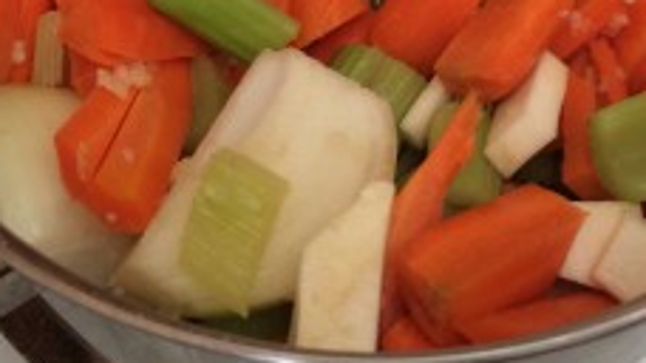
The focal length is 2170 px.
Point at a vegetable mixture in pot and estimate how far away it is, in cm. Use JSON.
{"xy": [375, 15], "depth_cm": 58.5}
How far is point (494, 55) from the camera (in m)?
0.555
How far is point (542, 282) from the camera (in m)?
0.532
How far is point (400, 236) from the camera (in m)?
0.528
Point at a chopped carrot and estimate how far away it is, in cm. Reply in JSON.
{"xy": [426, 197], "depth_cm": 53.9}
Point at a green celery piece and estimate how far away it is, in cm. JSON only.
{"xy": [230, 225], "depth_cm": 51.8}
